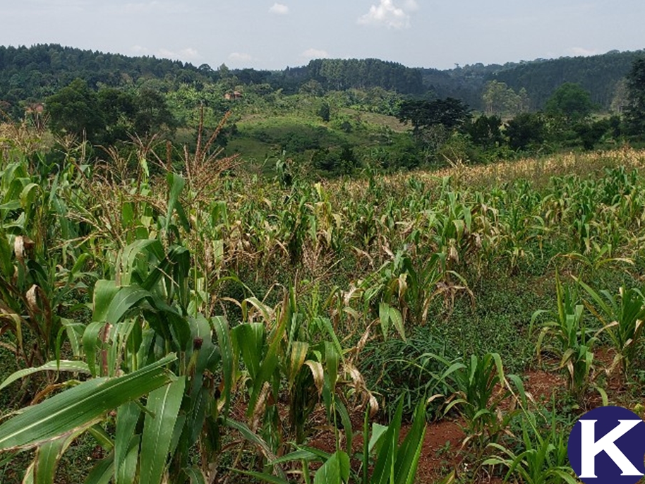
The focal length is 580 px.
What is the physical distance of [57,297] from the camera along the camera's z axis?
3689 millimetres

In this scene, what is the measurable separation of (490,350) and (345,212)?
3.26 metres

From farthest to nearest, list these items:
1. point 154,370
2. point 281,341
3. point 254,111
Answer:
point 254,111, point 281,341, point 154,370

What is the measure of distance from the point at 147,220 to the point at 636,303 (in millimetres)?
2815

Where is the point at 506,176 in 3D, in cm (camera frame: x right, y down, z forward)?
(510, -180, 1611)

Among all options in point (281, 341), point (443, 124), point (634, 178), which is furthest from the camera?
point (443, 124)

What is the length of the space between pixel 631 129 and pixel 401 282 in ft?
148

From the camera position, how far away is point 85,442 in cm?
284

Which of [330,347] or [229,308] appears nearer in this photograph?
[330,347]

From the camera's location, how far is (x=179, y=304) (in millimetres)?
1945

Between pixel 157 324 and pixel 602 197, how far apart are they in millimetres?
8396

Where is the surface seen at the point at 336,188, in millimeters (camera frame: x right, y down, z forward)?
(205, -797, 8724)

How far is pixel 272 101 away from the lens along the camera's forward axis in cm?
7007

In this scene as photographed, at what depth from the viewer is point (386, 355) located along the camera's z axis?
359 centimetres

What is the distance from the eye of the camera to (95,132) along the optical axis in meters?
20.0

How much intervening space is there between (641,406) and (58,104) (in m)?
20.7

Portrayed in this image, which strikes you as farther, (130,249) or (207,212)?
(207,212)

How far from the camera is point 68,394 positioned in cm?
131

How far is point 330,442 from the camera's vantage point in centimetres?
303

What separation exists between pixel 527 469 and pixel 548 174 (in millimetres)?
15289

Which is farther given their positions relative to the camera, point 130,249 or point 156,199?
point 156,199

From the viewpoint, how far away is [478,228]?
18.3 ft

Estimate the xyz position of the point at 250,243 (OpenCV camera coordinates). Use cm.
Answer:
(-66, 2, 534)
